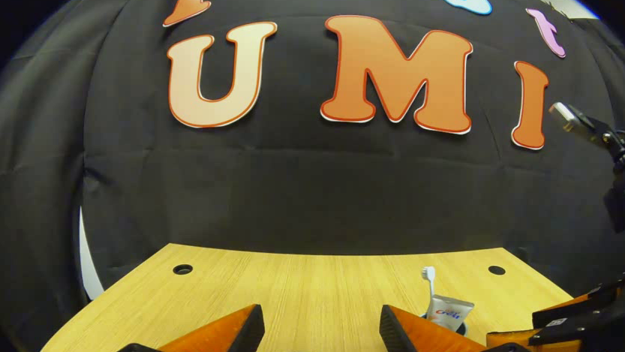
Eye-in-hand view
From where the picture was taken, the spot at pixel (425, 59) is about 19.8 in away.
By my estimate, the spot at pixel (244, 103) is 22.9 in from the camera.
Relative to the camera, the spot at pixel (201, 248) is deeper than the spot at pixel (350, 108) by 5.2 in.
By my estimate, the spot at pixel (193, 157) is 24.6 in from the camera.
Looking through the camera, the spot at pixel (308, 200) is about 24.4 in away.
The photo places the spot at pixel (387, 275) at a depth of 21.9 in.
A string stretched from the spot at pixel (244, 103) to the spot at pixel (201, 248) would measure 20.6 in.
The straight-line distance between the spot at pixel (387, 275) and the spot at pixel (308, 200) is 12.2 in.
